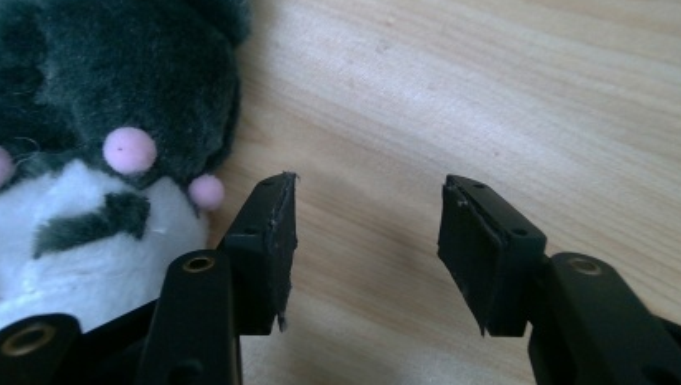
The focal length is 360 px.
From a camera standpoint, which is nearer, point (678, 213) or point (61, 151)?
point (61, 151)

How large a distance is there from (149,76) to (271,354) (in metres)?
0.090

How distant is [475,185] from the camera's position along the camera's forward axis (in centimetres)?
9.5

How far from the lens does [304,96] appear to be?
0.407 feet

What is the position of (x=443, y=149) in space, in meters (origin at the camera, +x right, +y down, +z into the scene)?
(0.036, -0.015, 0.124)

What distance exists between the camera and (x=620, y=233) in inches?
4.87

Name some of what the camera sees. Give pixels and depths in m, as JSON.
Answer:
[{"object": "plush toy", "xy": [96, 157], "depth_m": 0.078}]

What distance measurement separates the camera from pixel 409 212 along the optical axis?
12.2 cm

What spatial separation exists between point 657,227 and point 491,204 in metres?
0.085

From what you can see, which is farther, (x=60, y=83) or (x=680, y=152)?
(x=680, y=152)

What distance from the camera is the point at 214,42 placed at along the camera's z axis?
96mm

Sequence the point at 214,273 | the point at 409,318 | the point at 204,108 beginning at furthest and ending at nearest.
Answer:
the point at 409,318 > the point at 204,108 > the point at 214,273

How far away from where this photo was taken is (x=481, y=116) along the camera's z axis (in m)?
0.125

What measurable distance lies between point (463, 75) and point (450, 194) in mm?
53

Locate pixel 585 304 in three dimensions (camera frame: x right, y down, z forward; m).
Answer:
(0.041, 0.019, 0.059)

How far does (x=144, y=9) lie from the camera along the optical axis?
0.276 feet

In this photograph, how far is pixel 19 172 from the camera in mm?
74

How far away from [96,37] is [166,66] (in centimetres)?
1.5
